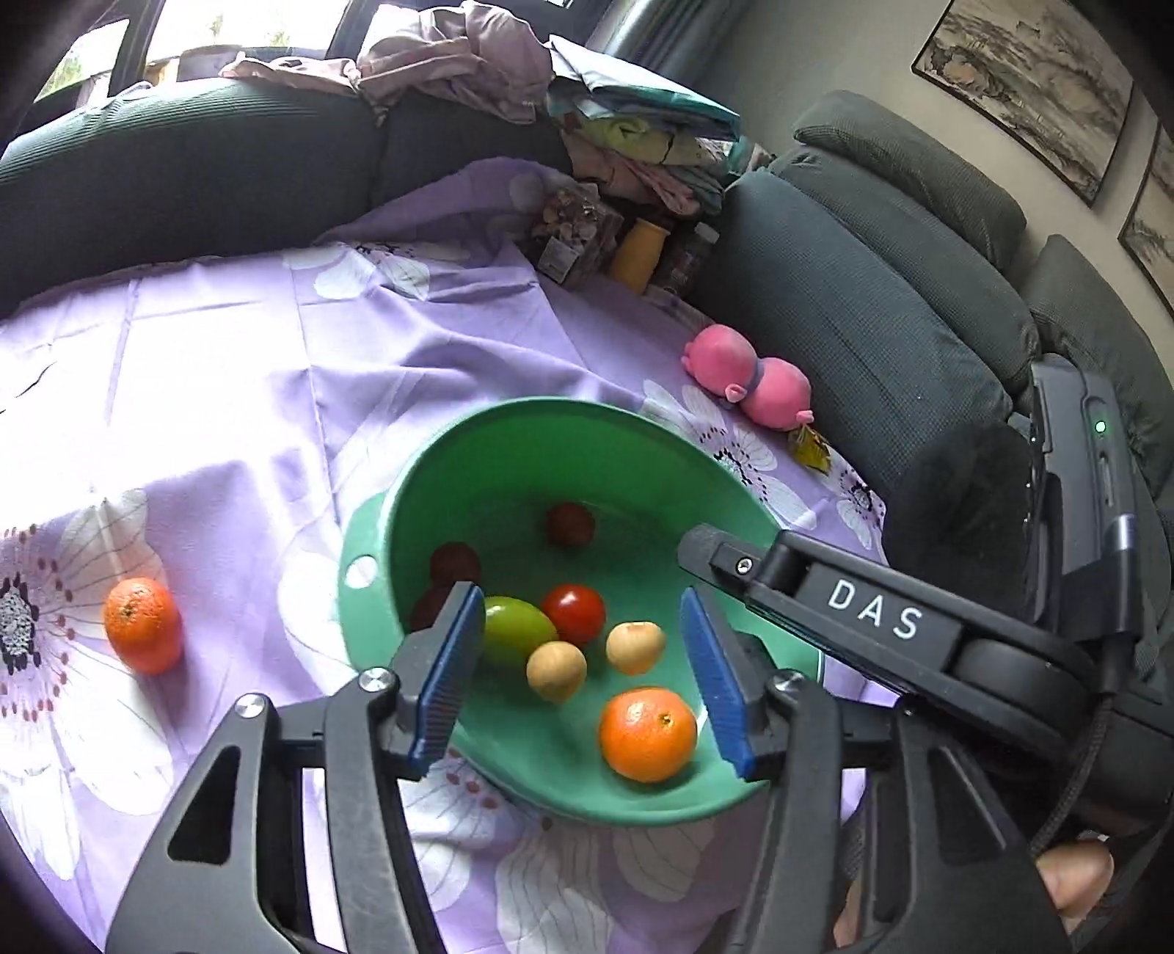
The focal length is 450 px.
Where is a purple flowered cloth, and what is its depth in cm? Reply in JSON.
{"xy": [221, 368], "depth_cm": 23.4}
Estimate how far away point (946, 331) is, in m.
0.552
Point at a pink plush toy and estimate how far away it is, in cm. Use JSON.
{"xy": [749, 379], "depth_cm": 51.6}
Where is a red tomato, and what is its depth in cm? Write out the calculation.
Location: (574, 613)
Edge pixels: (560, 585), (594, 640)
Size in the image = sqrt((594 - 560)**2 + (640 - 585)**2) = 65 px
Physical size ~ 3.3 cm
Distance = focal length * physical size / size in the image = 450 * 3.3 / 65 = 22.8 cm
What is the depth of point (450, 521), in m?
0.218
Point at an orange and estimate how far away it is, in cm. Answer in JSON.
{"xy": [648, 734], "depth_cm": 16.7}
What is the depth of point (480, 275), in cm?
41.7
